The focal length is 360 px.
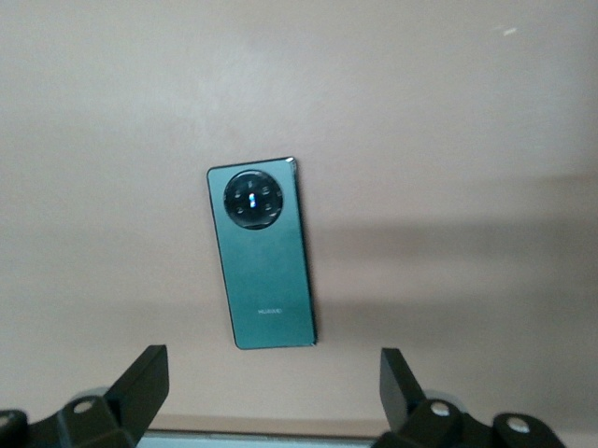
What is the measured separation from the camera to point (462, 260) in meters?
0.29

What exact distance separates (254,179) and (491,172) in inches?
7.24

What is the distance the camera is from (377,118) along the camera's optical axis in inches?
11.00

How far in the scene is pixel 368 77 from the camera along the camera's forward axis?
0.904 ft

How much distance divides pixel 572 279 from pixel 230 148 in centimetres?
29.3

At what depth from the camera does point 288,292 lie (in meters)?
0.30

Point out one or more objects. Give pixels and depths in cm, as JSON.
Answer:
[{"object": "brown table", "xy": [448, 139], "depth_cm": 27.7}]

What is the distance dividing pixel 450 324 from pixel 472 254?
6.1cm

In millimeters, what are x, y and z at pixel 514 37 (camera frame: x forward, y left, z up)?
(262, -156, 137)

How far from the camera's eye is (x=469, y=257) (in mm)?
289

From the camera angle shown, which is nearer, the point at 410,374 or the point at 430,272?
the point at 410,374

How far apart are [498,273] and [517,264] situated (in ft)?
0.05

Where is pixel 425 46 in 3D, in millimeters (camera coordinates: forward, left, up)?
(268, -93, 134)

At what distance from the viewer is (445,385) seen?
1.009ft

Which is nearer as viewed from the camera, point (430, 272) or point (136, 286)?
point (430, 272)

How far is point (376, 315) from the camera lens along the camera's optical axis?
0.998 feet

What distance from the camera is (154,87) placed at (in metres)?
0.29

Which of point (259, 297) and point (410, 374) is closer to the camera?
point (410, 374)
